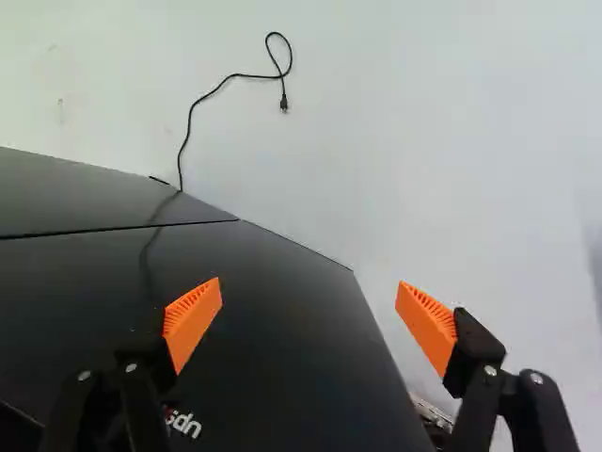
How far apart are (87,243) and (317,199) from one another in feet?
2.283

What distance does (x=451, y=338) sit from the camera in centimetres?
11.9

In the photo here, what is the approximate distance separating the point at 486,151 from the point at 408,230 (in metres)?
0.398

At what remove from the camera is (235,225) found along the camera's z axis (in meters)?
0.727

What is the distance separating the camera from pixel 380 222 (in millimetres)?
867

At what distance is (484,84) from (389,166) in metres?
0.439

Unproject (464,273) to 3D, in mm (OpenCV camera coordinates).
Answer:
(595, 147, 859)

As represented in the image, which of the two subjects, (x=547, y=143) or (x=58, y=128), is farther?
(x=58, y=128)

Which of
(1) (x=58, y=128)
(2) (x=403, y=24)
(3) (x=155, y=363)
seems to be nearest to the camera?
(3) (x=155, y=363)

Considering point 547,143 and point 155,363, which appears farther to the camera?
point 547,143

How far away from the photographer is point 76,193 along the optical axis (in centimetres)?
39.9

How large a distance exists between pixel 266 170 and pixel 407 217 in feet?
1.881

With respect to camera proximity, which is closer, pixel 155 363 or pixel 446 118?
pixel 155 363

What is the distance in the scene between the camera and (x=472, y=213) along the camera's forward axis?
839 mm

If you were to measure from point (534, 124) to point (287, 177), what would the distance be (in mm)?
926

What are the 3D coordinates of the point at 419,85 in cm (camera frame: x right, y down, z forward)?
(40.3, -54.6, 81.2)

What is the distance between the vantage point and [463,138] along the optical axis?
817 mm

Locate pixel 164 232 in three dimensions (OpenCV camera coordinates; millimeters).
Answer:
(-264, -6, 409)

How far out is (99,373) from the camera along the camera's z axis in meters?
0.103

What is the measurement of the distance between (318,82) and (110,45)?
2.849 ft

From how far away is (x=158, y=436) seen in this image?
0.255 ft

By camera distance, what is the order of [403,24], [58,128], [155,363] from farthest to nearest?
[58,128]
[403,24]
[155,363]

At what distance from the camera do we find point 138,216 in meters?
0.431
